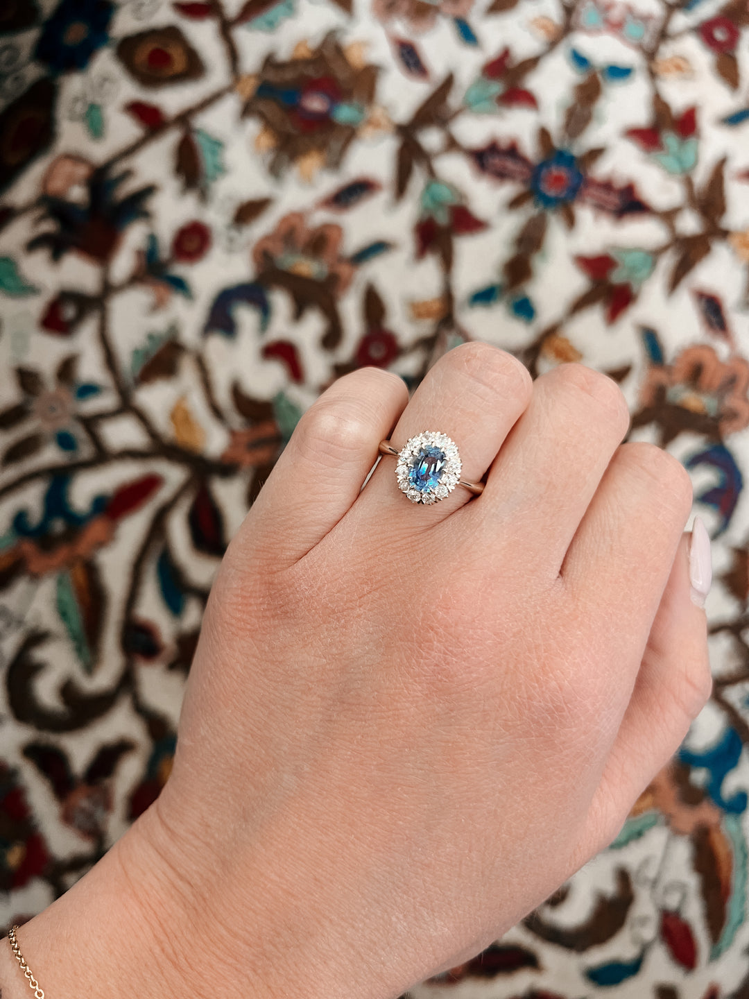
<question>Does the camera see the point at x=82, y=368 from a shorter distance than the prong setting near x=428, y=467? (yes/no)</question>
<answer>No</answer>
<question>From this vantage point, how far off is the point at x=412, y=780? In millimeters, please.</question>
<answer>Depth: 164 mm.</answer>
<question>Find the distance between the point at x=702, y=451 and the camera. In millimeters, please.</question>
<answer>Maybe 236 mm.</answer>
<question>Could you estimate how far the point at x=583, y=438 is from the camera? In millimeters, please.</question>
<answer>The point at x=583, y=438 sits about 172 mm away.</answer>
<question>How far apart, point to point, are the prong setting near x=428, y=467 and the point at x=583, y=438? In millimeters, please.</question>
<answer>About 27 mm.</answer>
